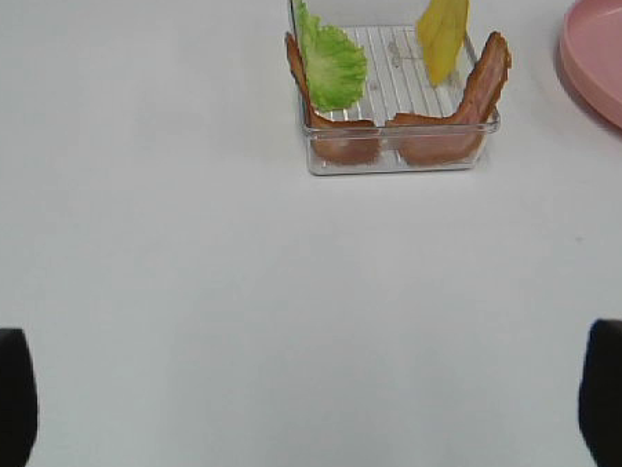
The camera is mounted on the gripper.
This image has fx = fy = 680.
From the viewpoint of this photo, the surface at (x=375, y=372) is 39.4 cm away.
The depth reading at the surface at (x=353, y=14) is 58.5 cm.
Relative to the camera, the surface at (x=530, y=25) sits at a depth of 59.8 cm.
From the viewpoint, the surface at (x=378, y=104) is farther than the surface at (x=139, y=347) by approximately 13.0 cm.
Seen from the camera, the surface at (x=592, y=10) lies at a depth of 59.0 cm.
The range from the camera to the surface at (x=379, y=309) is 41.9 cm.
